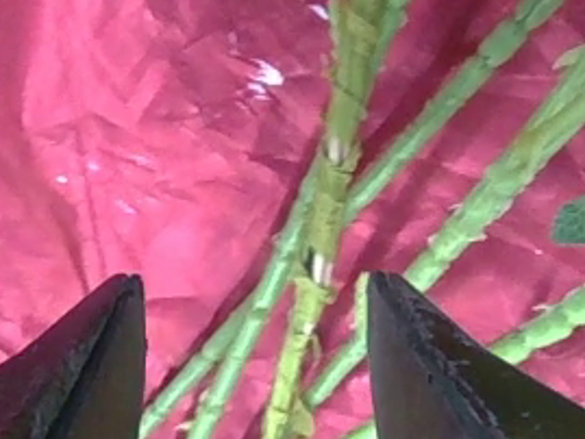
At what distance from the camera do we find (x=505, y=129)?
0.612 feet

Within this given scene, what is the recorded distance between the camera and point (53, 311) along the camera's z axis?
22.7 centimetres

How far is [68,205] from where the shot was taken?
0.693ft

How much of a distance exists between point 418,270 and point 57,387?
9.1cm

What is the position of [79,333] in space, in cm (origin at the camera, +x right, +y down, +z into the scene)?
(-2.6, 1.4, 11.3)

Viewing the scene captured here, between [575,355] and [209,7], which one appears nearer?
[209,7]

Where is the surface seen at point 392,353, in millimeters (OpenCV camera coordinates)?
(12, 17, 119)

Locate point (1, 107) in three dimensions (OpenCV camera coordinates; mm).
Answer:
(-64, -25, 202)

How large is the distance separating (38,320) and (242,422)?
0.182 feet

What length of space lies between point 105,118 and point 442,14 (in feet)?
0.243

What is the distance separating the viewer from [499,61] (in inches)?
6.59

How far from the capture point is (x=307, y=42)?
186 millimetres

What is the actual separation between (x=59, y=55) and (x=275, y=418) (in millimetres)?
87

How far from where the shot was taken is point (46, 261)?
0.722 ft

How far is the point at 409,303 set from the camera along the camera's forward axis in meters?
0.126

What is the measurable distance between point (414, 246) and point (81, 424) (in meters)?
0.117

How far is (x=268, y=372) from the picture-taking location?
220mm

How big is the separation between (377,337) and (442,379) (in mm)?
34

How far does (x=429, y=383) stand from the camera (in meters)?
0.098
